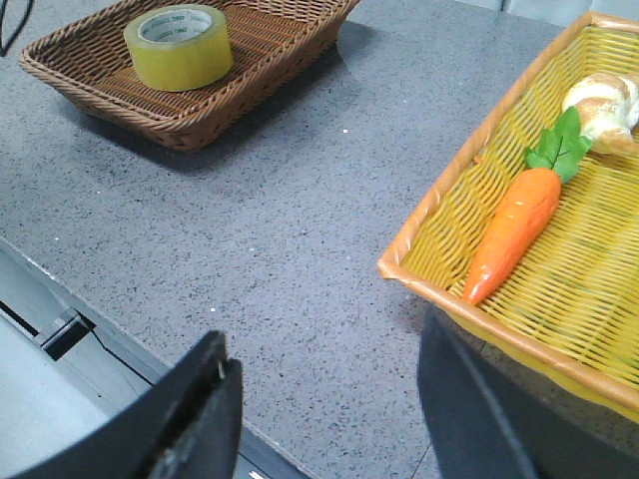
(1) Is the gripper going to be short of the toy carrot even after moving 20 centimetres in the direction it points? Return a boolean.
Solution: true
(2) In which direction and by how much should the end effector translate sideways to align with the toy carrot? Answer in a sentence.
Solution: In the left-right direction, the toy carrot is displaced from the claw by 15.3 centimetres to the right.
